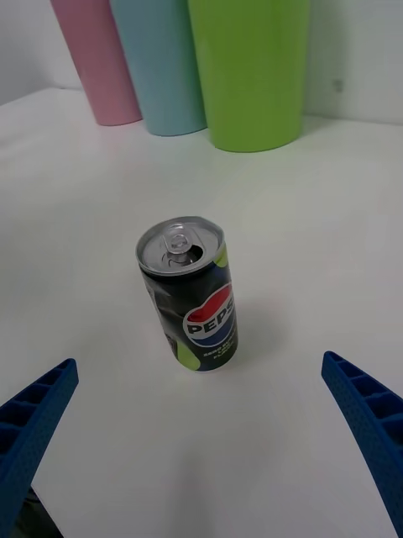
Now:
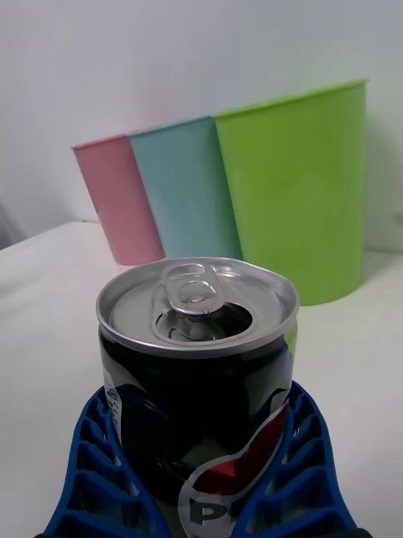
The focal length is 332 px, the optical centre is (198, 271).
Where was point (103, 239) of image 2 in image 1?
[84, 105]
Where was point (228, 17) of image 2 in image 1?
out of view
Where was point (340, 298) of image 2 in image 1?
[279, 147]
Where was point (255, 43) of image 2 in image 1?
out of view
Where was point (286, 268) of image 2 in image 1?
[238, 118]
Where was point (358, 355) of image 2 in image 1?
[280, 180]
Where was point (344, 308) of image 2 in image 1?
[280, 154]
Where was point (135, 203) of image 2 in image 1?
[114, 62]
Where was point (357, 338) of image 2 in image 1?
[282, 171]
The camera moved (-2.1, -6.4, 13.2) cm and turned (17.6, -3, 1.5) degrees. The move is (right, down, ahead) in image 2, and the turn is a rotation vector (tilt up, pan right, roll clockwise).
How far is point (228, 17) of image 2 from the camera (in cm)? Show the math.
In image 1: out of view, so can't triangulate
Depth ≈ 44.9 cm
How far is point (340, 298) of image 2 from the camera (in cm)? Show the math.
In image 1: (279, 147)
Lens distortion: small
Without the rotation = (279, 147) rotated by (-17.6, 3, -1.5) degrees = (290, 251)
Parallax in x = 290 − 340 = -50 px
Pixels from centre = 290 − 198 = 92 px
Depth = (focal length × move right − pixels from centre × move ahead) / parallax = (332 × (-2.1) − 92 × 13.2) / (-50) = (-697.2 − 1214.4) / (-50) = -1911.6 / (-50) = 38.2 cm
